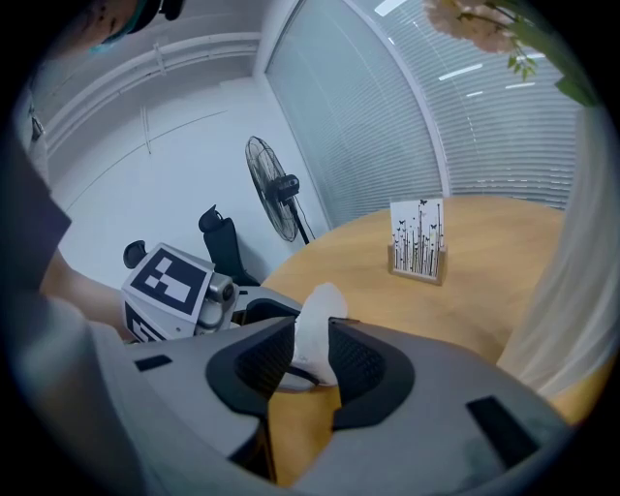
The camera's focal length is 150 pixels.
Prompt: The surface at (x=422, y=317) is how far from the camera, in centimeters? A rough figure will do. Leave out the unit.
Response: 16

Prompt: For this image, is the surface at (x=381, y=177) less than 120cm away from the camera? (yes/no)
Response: yes

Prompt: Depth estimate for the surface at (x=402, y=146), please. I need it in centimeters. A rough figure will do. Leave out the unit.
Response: 58

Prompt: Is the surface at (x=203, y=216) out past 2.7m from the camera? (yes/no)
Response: no

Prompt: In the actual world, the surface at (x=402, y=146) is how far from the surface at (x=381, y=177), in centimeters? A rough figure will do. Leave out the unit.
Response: 23

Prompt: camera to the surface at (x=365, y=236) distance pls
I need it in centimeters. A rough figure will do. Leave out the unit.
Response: 47

